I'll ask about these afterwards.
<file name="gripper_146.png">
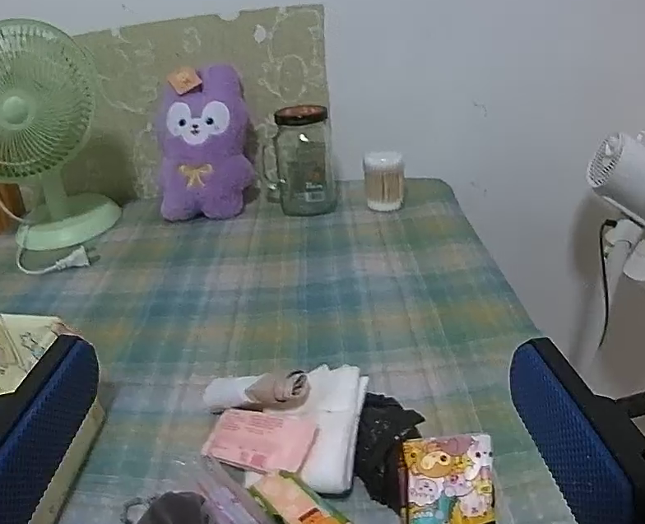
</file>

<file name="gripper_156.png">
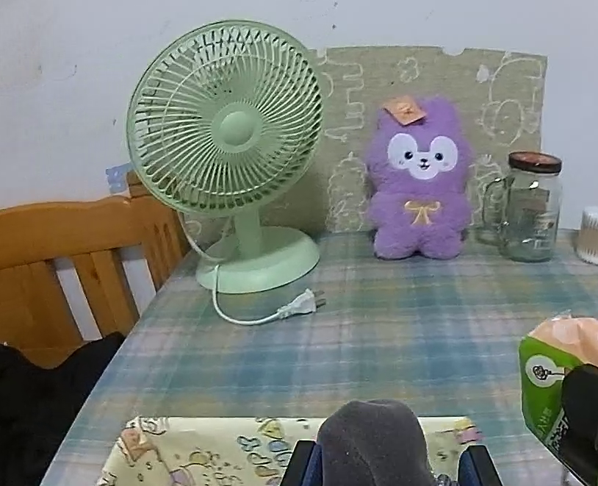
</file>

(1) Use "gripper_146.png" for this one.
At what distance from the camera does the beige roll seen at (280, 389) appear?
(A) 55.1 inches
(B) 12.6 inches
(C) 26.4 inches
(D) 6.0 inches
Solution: (B)
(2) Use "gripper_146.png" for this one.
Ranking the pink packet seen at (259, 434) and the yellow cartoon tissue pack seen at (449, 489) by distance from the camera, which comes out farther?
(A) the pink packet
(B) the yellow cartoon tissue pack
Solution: (A)
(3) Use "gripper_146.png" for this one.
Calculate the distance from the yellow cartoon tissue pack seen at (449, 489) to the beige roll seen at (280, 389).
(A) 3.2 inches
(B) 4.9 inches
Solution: (B)
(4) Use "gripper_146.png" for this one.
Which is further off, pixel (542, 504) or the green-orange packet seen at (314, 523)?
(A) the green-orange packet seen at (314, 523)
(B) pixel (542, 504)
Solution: (B)
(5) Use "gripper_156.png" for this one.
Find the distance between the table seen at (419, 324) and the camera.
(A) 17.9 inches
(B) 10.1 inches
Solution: (A)
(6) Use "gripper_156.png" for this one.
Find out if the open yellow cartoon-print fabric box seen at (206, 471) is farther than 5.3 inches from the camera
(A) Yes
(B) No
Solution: (A)
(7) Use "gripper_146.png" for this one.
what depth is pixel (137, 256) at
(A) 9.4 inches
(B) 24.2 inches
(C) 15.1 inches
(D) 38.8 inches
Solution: (B)
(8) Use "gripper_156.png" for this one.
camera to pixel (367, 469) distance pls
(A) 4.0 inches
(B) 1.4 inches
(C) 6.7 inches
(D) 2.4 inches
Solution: (A)
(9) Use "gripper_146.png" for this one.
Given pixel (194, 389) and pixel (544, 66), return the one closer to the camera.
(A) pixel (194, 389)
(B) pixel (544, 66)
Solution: (A)
